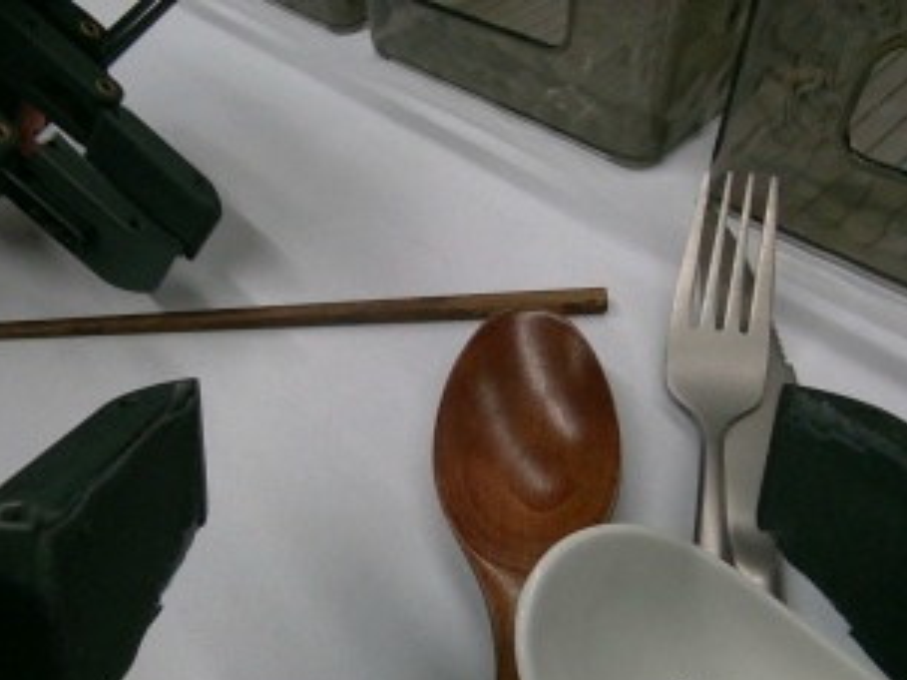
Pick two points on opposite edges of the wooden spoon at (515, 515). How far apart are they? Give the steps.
True size ≈ 3.3 cm
Opposite edges: (447, 515), (609, 515)
Size in pixels = 609 - 447 = 162 px
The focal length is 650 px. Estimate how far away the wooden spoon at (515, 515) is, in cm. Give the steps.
Depth = focal length · true size / size in pixels = 650 · 3.3 / 162 = 13.2 cm
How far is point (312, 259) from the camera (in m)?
0.208
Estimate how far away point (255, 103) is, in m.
0.276
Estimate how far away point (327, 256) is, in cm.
20.8
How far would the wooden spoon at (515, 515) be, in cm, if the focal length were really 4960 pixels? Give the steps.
Depth = focal length · true size / size in pixels = 4960 · 3.3 / 162 = 101.0 cm
